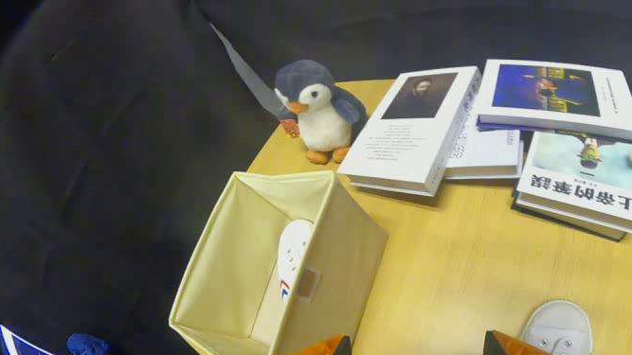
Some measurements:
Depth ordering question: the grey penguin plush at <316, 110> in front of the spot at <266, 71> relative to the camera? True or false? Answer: True
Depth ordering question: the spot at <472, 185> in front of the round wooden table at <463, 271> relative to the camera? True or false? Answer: False
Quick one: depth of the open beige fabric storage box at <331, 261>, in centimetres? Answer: 34 cm
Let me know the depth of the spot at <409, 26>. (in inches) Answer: 24 in
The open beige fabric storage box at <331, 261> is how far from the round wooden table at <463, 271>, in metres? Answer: 0.18 m
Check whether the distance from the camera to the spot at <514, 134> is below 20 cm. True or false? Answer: False
